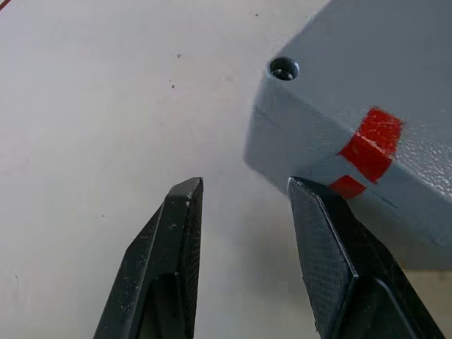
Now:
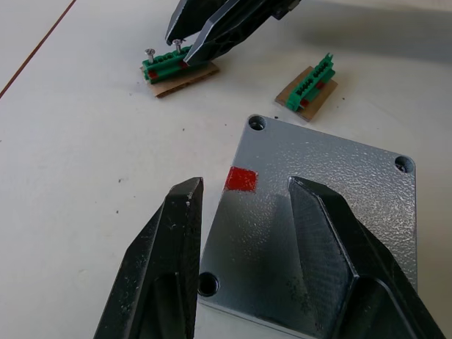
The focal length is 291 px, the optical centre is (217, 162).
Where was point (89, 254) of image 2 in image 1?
[131, 123]
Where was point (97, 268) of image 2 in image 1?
[138, 138]
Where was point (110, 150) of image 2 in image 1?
[165, 22]
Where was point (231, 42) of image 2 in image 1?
out of view
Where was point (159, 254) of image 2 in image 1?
on the gripper
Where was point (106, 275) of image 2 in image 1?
[147, 147]
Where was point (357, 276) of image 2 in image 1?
on the gripper
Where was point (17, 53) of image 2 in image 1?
out of view
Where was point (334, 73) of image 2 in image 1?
out of view
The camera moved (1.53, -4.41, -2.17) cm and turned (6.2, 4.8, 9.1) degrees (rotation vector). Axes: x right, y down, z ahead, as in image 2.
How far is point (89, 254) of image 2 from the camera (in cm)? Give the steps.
Match in image 1: (131, 123)
Lens distortion: small
With the camera's turn undone = (131, 123) rotated by (-6.2, -4.8, -9.1) degrees = (102, 170)
Shift in y = 170 - 254 = -84 px
Pixels from centre = 170 - 162 = 8 px
Depth = (focal length · move down - pixels from centre · move ahead) / shift = (291 · (-4.41) - 8 · (-2.17)) / (-84) = (-1283.31 - (-17.36)) / (-84) = -1265.95 / (-84) = 15.1 cm
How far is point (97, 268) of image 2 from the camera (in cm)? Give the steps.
Match in image 1: (138, 138)
Lens distortion: small
With the camera's turn undone = (138, 138) rotated by (-6.2, -4.8, -9.1) degrees = (111, 184)
Shift in y = 184 - 268 = -84 px
Pixels from centre = 184 - 162 = 22 px
Depth = (focal length · move down - pixels from centre · move ahead) / shift = (291 · (-4.41) - 22 · (-2.17)) / (-84) = (-1283.31 - (-47.74)) / (-84) = -1235.57 / (-84) = 14.7 cm
